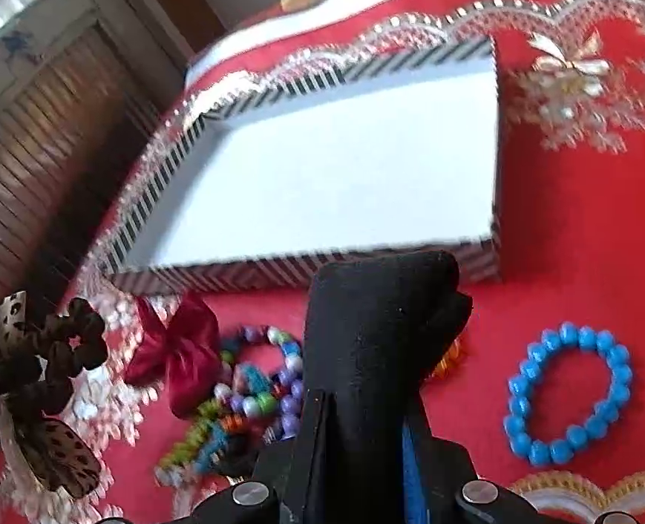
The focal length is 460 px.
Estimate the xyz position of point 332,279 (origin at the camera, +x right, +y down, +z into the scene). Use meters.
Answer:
(0.003, 0.005, 0.135)

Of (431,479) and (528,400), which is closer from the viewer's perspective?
(431,479)

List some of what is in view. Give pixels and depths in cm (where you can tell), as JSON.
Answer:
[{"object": "beaded bracelets", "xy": [245, 401]}, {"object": "black pouch", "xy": [378, 333], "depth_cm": 11.8}]

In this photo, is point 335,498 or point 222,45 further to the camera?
point 222,45

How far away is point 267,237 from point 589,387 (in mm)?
249

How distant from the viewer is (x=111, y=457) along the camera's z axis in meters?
0.286

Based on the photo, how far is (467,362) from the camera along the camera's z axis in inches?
8.44

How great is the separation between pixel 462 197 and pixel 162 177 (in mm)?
308

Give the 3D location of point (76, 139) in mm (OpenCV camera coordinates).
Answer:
(-391, -198, 635)

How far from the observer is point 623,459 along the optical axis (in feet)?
0.490

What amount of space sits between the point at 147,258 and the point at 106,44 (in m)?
0.509

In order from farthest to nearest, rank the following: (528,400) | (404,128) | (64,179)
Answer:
(64,179) > (404,128) > (528,400)

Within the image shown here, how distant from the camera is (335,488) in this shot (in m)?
0.096

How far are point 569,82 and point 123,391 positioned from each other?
1.413ft

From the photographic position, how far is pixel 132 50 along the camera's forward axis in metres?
0.728

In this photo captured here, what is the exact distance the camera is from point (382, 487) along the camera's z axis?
0.317 feet

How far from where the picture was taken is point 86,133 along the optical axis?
651mm

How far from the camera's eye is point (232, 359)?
11.13 inches
